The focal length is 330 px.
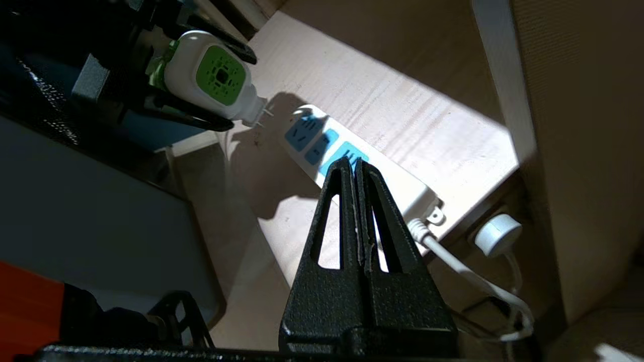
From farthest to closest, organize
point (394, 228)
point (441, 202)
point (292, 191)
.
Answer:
point (292, 191) > point (441, 202) > point (394, 228)

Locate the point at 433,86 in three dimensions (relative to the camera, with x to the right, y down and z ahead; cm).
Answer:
(8.5, -7.2, 24.7)

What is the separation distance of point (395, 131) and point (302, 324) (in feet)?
0.664

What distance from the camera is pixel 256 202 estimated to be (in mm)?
327

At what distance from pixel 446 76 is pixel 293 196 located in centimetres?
16.2

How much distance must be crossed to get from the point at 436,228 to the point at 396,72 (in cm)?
14.5

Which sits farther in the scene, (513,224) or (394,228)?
(513,224)

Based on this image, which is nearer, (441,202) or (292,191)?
(441,202)

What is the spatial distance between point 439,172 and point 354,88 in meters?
0.128

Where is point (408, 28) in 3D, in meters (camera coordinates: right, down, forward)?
(0.078, -0.139, 0.294)

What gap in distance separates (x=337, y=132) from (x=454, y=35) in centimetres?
12.2

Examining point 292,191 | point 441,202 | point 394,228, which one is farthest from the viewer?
point 292,191

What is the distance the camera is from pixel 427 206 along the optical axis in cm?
19.7

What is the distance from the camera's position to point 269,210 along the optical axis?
12.13 inches

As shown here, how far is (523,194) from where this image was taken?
0.205 metres

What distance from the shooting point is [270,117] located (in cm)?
37.2

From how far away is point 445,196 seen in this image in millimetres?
203

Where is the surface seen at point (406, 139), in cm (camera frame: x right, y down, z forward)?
(6.2, -3.1, 24.0)

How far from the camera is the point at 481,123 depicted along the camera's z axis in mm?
211

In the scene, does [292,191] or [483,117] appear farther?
[292,191]

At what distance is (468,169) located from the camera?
202 mm

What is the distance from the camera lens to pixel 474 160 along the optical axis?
0.203 metres

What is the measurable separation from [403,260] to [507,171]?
0.457 feet
